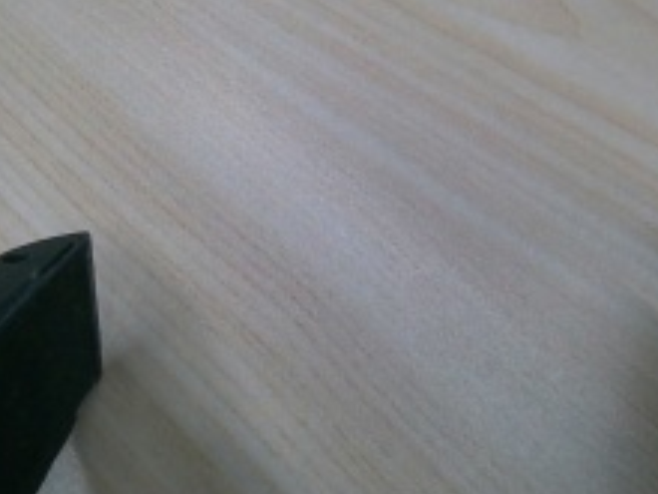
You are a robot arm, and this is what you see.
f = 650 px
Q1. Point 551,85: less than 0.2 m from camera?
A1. yes

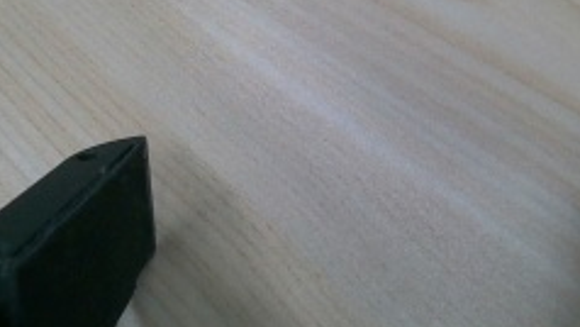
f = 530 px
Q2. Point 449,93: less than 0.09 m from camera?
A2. no

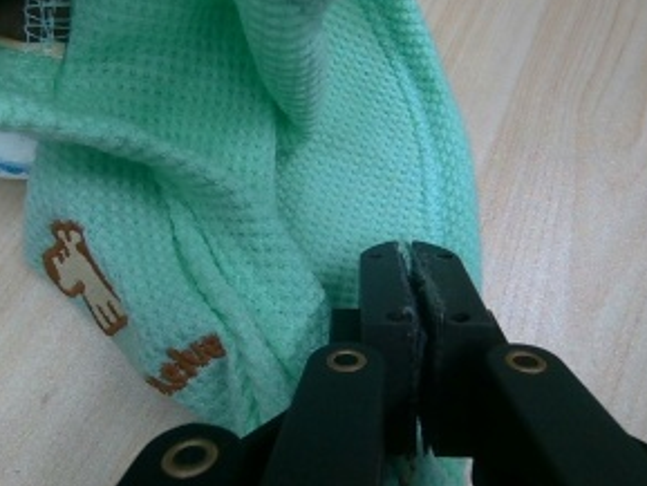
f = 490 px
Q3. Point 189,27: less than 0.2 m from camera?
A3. yes

